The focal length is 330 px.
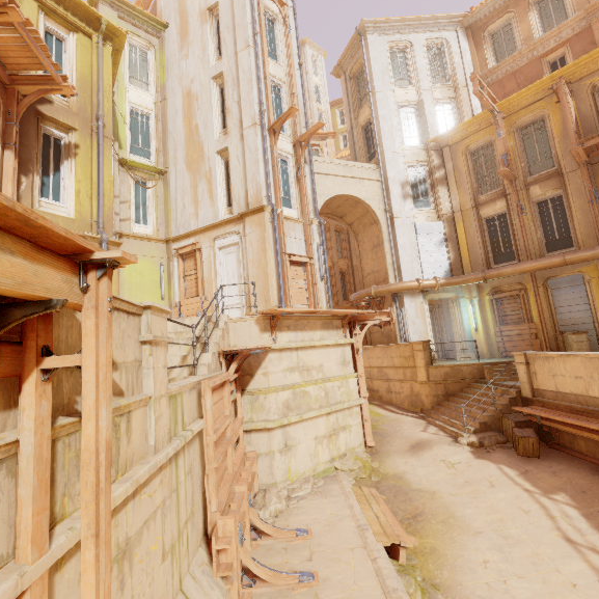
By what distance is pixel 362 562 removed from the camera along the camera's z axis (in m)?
6.09

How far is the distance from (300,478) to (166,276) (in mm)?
10667

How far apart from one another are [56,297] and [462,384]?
16.0 metres

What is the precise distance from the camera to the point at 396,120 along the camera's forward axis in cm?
1939

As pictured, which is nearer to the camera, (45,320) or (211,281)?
(45,320)

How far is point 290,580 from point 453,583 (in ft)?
10.5

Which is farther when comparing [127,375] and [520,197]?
[520,197]

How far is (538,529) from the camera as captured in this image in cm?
742

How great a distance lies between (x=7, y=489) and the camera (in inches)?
69.7

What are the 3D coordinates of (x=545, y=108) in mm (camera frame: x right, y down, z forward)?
(11365, -8851, 15820)

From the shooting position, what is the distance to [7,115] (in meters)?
9.08

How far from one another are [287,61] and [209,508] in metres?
18.9

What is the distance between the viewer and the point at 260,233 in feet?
43.7

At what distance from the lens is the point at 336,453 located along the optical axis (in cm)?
1097

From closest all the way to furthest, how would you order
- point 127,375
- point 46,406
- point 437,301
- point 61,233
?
point 61,233
point 46,406
point 127,375
point 437,301

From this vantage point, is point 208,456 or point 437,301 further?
point 437,301

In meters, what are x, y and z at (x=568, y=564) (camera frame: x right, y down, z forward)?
(5.13, 5.07, 6.53)

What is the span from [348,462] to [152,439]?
8.50 m

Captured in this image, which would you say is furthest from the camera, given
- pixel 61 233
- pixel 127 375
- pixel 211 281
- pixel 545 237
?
pixel 545 237

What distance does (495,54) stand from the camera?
19825 mm

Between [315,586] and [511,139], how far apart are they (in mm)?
19763

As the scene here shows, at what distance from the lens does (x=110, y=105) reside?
39.5ft

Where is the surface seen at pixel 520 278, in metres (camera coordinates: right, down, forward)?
(10.53, -0.99, 16.25)
